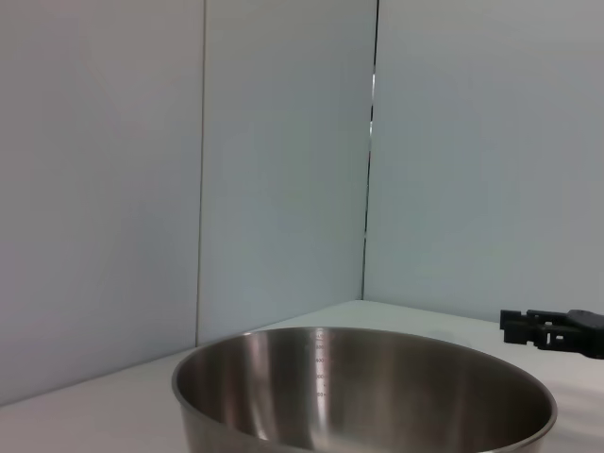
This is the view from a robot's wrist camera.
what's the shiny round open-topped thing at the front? a metal bowl
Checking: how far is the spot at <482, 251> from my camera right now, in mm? 888 mm.
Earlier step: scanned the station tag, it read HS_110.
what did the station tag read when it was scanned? HS_110
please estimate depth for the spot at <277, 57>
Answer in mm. 764 mm.
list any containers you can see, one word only Bowl
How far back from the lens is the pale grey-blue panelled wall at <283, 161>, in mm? 795 mm.
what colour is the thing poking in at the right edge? It's black.
